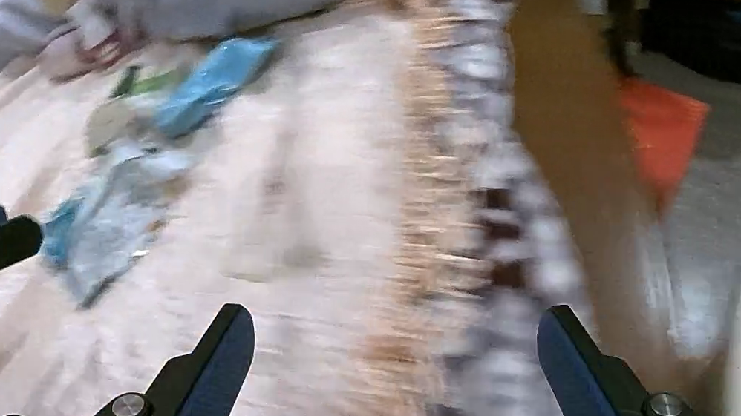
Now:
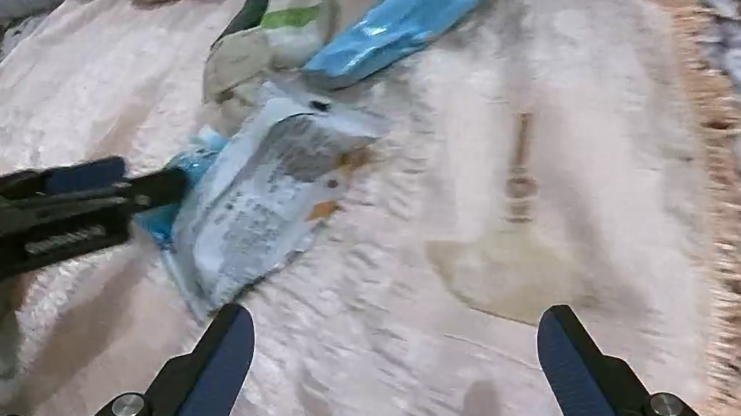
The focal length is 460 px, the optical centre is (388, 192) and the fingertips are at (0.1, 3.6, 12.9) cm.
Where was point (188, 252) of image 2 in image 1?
[69, 264]
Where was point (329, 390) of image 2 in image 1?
[141, 343]
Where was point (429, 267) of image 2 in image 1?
[211, 253]
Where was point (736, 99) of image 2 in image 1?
[449, 88]
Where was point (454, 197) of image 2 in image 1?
[232, 203]
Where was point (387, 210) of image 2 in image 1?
[191, 219]
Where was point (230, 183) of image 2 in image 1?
[91, 212]
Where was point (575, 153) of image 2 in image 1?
[314, 157]
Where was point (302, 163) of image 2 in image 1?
[139, 193]
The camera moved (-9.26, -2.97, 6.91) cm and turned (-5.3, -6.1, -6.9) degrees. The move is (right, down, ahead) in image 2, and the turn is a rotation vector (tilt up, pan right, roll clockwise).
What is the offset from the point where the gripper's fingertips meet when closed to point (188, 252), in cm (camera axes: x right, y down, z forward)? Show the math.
In image 1: (69, 264)
Lens distortion: large, but it mostly cancels out here
Corrected for the turn = (69, 264) rotated by (5.3, 6.1, 6.9) degrees = (135, 185)
Shift in y = 185 - 252 = -67 px
Pixels from centre = 185 - 192 = -7 px
Depth = (focal length * move down - pixels from centre * move ahead) / shift = (460 * (-2.97) - (-7) * 6.91) / (-67) = (-1366.2 - (-48.37)) / (-67) = -1317.83 / (-67) = 19.7 cm
Right of the camera: about -9.3 cm
Down from the camera: about 2.8 cm
Offset = (right, down, depth) - fingertips = (-9.3, 2.8, 19.7) - (0.1, 3.6, 12.9) = (-9.4, -0.8, 6.8) cm
Between the fingers? no
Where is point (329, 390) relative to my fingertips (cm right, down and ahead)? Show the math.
In image 1: (141, 343)
Lens distortion: too large to triangulate
Estimated depth: about 15.7 cm
Right of the camera: about -2.2 cm
Down from the camera: about 7.3 cm
Offset = (right, down, depth) - fingertips = (-2.2, 7.3, 15.7) - (0.1, 3.6, 12.9) = (-2.3, 3.7, 2.8) cm
Between the fingers? no
